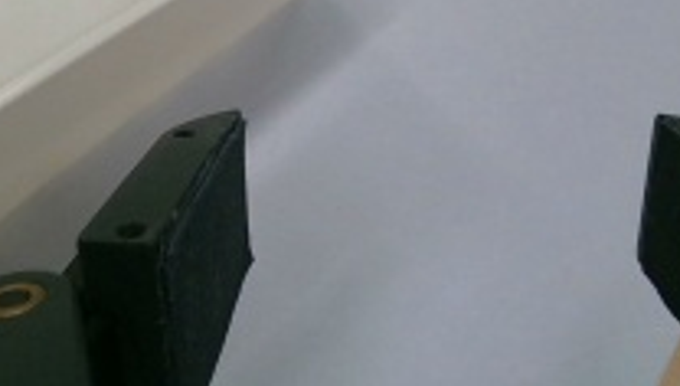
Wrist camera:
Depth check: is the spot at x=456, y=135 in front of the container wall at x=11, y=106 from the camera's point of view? No
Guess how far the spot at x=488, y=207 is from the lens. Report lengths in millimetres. 193
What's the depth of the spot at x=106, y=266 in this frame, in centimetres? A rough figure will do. 7
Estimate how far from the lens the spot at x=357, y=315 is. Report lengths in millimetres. 169
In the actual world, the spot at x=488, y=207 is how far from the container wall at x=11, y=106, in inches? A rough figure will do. 5
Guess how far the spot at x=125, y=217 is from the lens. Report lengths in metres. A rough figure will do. 0.08
